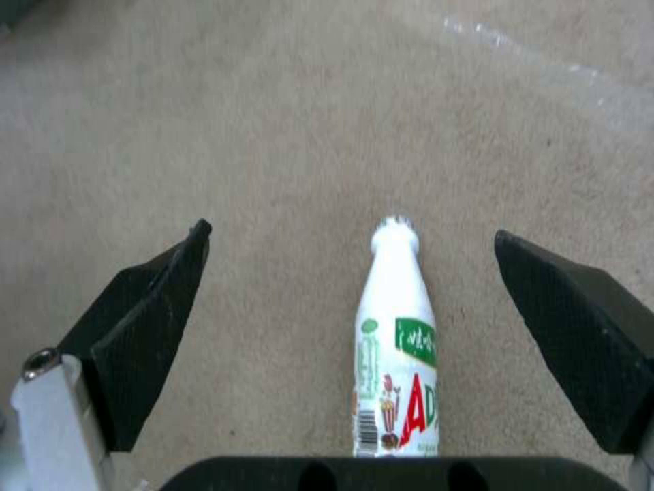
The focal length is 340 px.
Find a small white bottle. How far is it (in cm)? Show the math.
Pixel: (397, 355)
Endpoints: (355, 338), (436, 336)
Span in the image = sqrt((436 - 355)^2 + (338 - 336)^2) = 81 px
Actual span: about 4.8 cm
Distance from the camera = focal length * actual span / span in the image = 340 * 4.8 / 81 = 20.1 cm
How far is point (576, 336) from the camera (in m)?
0.083
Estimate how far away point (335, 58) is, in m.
0.318
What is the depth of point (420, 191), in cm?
25.9
